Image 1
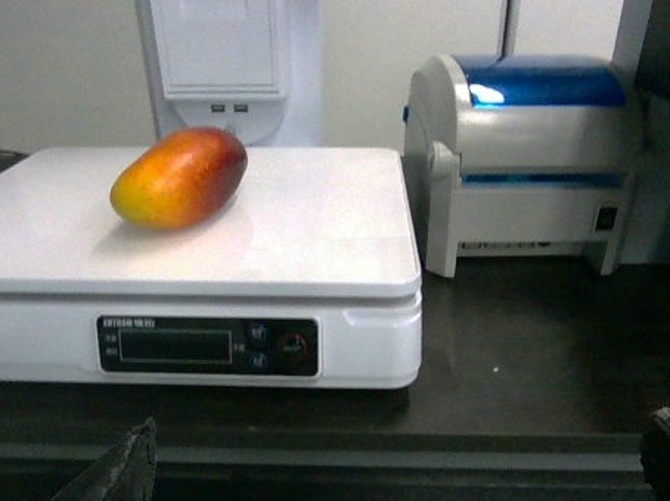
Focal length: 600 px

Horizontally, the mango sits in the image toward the left.
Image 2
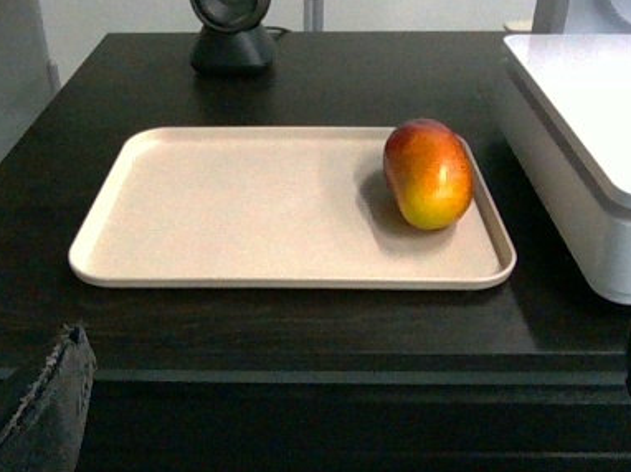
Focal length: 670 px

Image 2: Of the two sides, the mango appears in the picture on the right.
